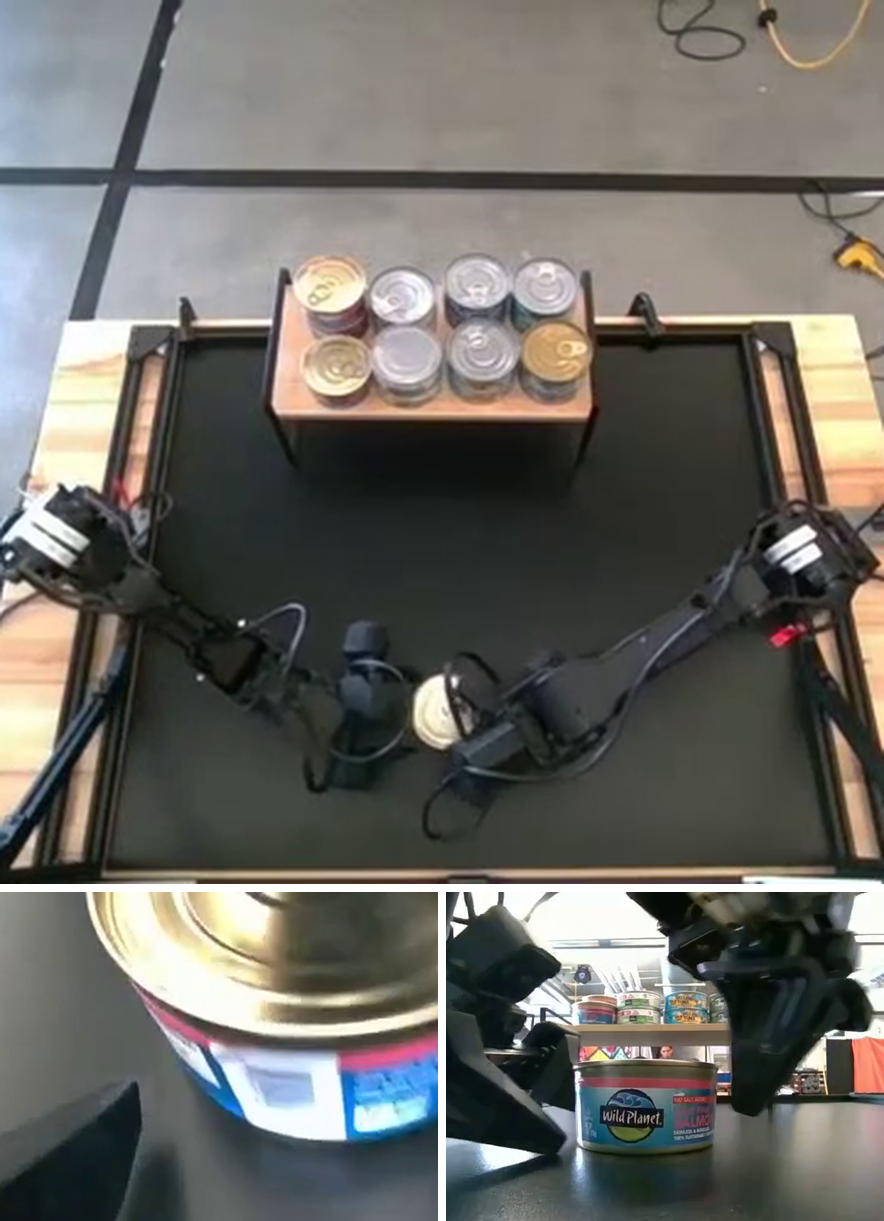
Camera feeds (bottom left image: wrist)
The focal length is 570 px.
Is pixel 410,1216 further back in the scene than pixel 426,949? yes
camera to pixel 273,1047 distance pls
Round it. 8 cm
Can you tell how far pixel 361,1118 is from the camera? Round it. 10 cm
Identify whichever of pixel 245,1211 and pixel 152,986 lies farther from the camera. pixel 245,1211
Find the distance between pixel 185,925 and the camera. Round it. 9 cm
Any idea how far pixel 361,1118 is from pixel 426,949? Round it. 3 cm
